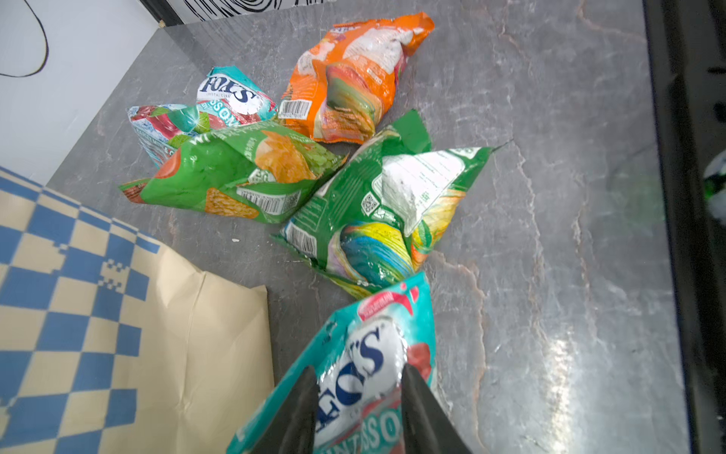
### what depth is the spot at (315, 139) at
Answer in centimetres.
24.4 cm

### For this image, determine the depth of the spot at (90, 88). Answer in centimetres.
43.8 cm

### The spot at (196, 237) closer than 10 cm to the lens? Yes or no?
No

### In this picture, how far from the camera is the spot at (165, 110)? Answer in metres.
0.280 m

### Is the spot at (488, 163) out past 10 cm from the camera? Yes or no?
Yes

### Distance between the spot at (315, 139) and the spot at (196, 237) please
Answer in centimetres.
15.3 cm

